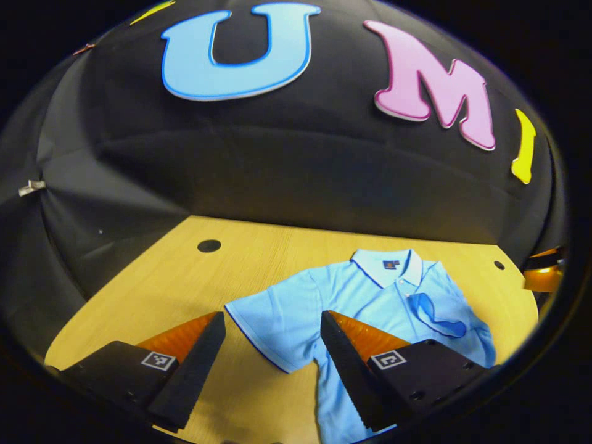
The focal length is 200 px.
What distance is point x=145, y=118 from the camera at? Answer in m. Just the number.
0.269
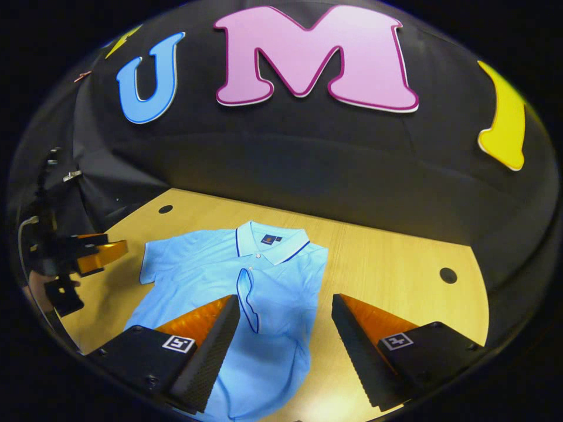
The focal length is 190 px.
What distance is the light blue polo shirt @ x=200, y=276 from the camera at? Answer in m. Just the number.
0.321
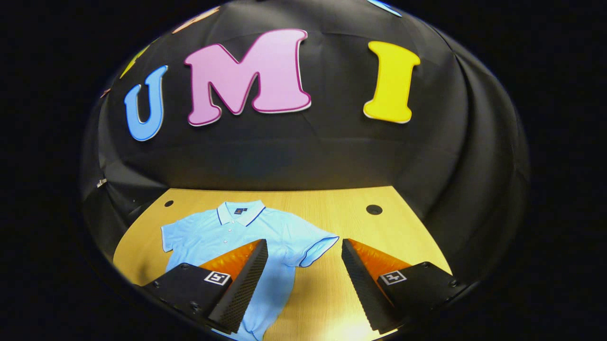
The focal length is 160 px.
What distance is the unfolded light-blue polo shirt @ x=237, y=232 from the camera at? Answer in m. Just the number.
0.367
